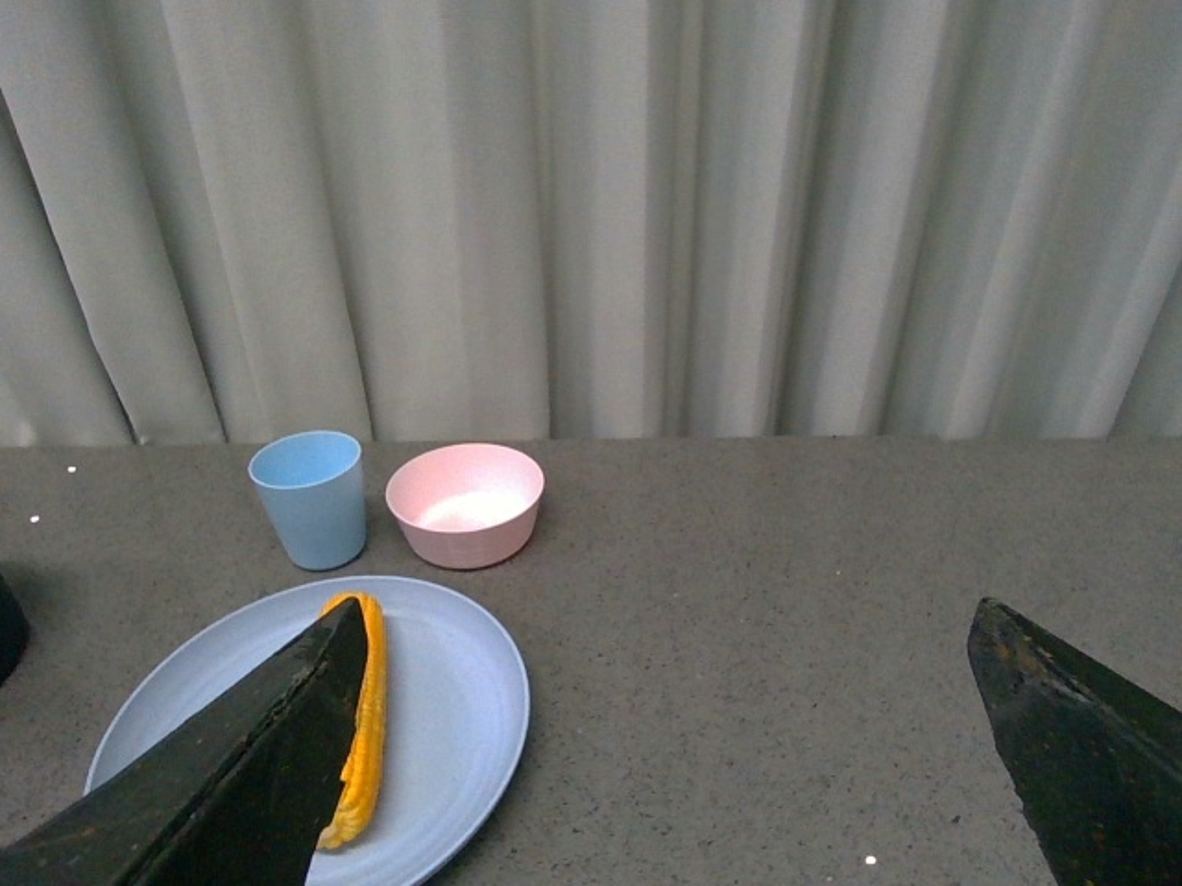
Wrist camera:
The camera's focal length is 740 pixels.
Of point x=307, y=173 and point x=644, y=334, point x=644, y=334 is lower.
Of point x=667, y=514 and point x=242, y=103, point x=667, y=514 is lower.
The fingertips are 10.6 in off the table.
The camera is 13.3 in above the table.
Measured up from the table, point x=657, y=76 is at 12.4 in.
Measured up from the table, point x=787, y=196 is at 8.9 in.
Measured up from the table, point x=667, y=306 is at 4.9 in.
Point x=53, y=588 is 0.0 in above the table.
